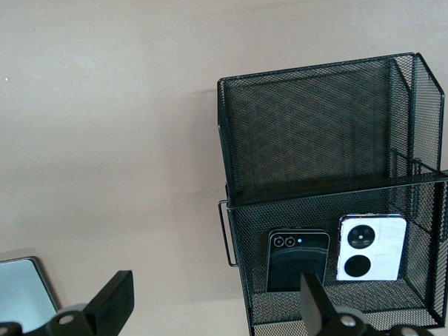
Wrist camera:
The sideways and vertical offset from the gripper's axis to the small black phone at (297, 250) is 8.1 centimetres right and 4.7 centimetres down.
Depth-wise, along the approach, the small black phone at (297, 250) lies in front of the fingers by 16.7 centimetres.
